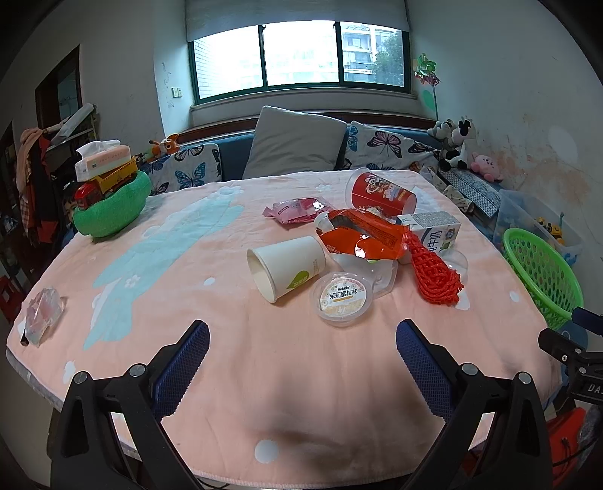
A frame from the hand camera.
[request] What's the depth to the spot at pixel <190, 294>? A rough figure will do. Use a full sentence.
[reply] The distance from the camera to the spot at pixel <190, 294> comes out to 31 centimeters.
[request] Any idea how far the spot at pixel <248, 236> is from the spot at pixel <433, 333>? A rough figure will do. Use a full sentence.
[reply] A straight line from the spot at pixel <248, 236> to the spot at pixel <433, 333> would be 33 centimeters long.
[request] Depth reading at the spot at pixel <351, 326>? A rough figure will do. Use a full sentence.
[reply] The z-distance from the camera to the spot at pixel <351, 326> is 25 centimeters.
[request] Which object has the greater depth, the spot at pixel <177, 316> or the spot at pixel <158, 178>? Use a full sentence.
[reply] For the spot at pixel <177, 316> versus the spot at pixel <158, 178>, the deeper object is the spot at pixel <158, 178>.
